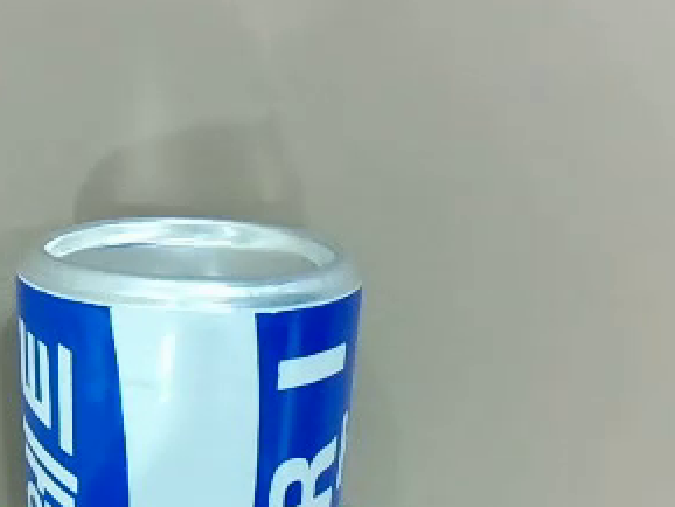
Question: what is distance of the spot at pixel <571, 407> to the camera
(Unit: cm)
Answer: approx. 17.7 centimetres

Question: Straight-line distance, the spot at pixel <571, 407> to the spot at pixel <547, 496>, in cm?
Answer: approx. 2.1 centimetres

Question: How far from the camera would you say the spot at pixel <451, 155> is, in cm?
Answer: approx. 15.8 centimetres

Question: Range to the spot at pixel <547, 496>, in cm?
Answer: approx. 18.1 centimetres

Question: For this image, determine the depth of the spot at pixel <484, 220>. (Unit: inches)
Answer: approx. 6.4 inches

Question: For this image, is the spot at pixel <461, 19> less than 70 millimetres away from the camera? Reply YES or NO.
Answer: NO

